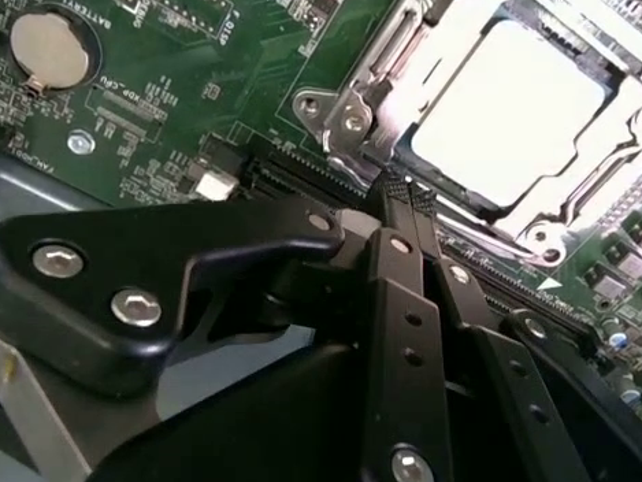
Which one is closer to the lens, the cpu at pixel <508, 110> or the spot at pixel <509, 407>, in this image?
the spot at pixel <509, 407>
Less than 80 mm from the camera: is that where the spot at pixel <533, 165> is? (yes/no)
no
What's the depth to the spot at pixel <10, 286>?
about 70 mm
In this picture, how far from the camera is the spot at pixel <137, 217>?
about 91 mm
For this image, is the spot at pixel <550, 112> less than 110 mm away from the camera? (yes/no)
no
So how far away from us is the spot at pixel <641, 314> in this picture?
about 189 mm
